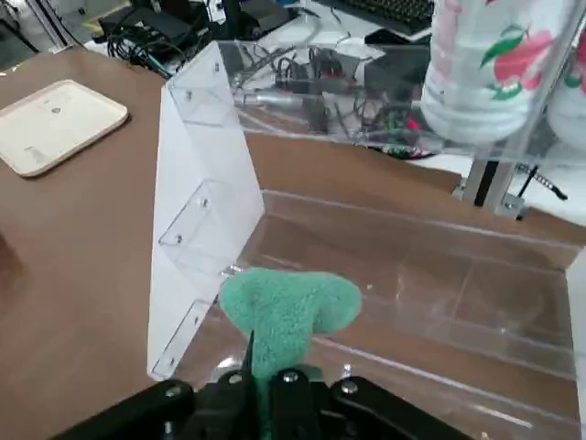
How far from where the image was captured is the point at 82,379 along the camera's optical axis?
354 mm

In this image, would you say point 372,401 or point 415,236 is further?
point 415,236

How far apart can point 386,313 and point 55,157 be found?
0.61 metres

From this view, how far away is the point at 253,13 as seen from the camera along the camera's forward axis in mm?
885

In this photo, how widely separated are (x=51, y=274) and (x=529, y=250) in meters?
0.57

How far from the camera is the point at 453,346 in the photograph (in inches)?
12.67

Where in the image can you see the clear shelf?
(203,230)

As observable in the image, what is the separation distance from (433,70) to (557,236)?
0.28m

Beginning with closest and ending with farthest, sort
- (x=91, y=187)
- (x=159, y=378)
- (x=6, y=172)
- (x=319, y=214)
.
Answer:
(x=159, y=378)
(x=319, y=214)
(x=91, y=187)
(x=6, y=172)

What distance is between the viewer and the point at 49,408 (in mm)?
340

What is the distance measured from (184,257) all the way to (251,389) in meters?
0.23

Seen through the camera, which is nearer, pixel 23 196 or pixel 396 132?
pixel 396 132

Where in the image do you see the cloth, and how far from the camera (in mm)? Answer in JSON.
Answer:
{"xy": [288, 311], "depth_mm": 135}

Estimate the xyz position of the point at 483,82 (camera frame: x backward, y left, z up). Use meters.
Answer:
(-0.188, -0.101, 0.074)

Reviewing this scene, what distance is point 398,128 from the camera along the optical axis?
0.770 ft

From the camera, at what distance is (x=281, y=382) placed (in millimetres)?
106

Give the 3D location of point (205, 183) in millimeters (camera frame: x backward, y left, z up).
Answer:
(-330, 83, 35)

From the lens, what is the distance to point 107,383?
347 mm

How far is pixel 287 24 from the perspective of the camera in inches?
34.42
